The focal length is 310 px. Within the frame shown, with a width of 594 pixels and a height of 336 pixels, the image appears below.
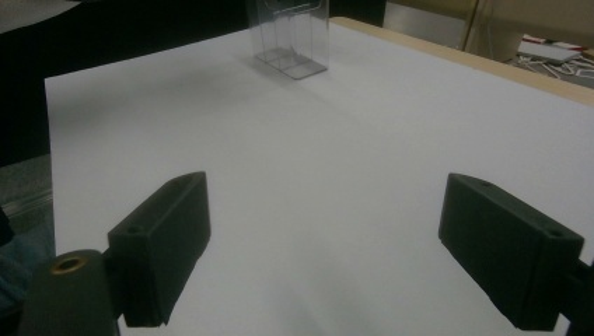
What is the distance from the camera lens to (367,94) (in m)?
0.375

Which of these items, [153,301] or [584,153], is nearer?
[153,301]

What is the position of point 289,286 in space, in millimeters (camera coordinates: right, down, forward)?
(-5, 76, 194)

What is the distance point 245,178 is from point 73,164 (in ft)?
0.599

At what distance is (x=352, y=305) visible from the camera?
18.2 centimetres

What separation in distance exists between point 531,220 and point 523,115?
0.314 metres

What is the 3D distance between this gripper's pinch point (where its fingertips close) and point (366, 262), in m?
0.113

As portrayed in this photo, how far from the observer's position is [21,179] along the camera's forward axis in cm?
114.9

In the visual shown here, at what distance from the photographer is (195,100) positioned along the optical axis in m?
0.393

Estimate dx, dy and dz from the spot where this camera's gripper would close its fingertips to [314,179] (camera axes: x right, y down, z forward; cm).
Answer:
(0.7, 0.4, 15.5)

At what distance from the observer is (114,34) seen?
733mm

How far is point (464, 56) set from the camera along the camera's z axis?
50.9cm

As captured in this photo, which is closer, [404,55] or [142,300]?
[142,300]

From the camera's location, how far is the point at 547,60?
6.051ft

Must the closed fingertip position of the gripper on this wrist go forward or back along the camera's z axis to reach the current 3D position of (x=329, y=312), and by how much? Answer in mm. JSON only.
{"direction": "forward", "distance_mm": 67}

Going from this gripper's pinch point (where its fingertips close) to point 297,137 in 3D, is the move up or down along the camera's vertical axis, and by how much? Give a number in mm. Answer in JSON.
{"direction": "up", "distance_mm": 37}

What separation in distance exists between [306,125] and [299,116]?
0.064 ft

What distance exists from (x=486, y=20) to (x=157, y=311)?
6.415 ft

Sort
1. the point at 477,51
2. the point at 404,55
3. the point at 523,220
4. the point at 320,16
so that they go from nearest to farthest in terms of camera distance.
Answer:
the point at 523,220 → the point at 320,16 → the point at 404,55 → the point at 477,51

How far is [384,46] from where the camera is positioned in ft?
1.606

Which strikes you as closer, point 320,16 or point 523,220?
point 523,220

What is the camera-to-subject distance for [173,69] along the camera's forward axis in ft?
1.552

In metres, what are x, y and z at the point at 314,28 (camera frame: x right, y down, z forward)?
(0.024, -0.188, 0.410)

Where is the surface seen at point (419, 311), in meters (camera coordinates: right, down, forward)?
(0.072, 0.084, 0.177)

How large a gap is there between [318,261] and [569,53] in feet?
8.153

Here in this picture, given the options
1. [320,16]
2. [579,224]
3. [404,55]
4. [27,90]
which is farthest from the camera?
[27,90]

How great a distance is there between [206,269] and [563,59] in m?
2.454
